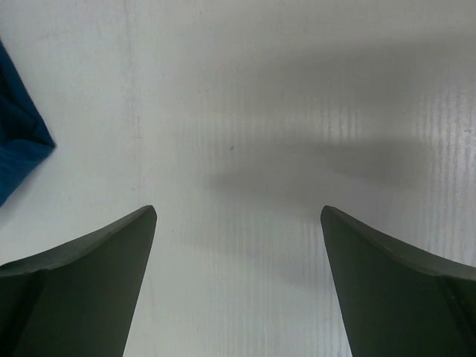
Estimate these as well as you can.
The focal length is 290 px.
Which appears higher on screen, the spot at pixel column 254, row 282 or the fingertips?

the fingertips

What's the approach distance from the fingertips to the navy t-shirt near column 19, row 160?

0.108 m

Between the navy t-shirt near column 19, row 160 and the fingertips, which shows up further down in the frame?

the fingertips

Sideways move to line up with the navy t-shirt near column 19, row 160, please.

left: 0.206 m

